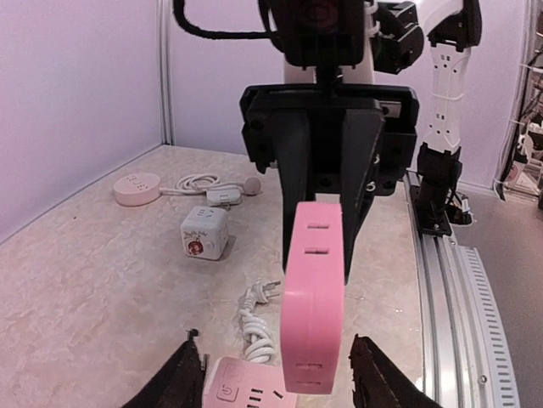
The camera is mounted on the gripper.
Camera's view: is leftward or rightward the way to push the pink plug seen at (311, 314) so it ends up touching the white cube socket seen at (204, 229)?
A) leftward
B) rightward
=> A) leftward
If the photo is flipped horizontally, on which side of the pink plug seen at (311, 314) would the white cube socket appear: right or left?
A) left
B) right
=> B) right
